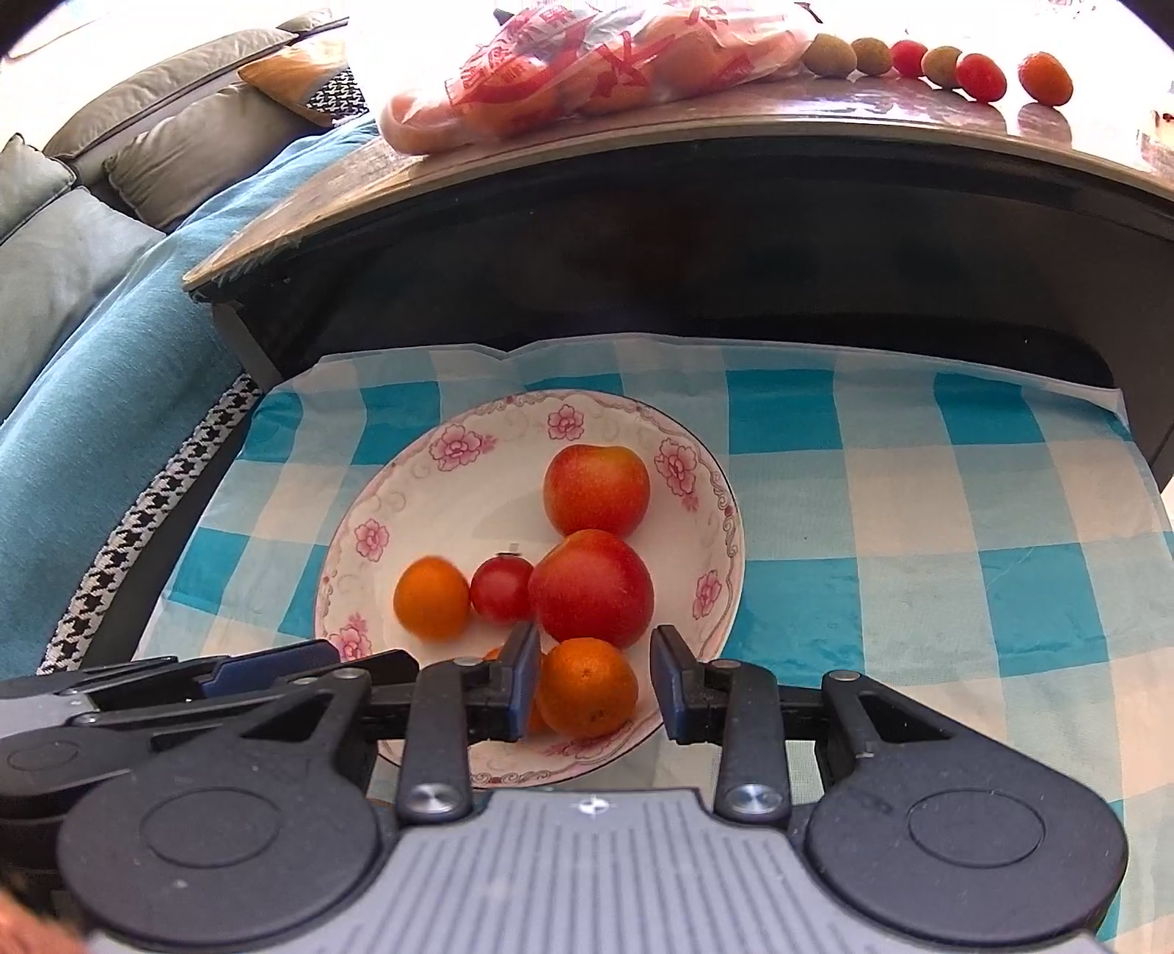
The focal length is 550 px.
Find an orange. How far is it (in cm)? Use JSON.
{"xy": [430, 601], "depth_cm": 21.5}
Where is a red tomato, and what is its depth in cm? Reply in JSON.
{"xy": [499, 591], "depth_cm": 21.3}
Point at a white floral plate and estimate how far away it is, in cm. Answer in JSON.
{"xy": [458, 494], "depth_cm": 27.0}
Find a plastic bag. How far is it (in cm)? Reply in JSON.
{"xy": [564, 57], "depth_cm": 16.3}
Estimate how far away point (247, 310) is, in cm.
29.3
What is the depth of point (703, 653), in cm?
17.3
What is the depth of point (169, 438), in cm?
30.3
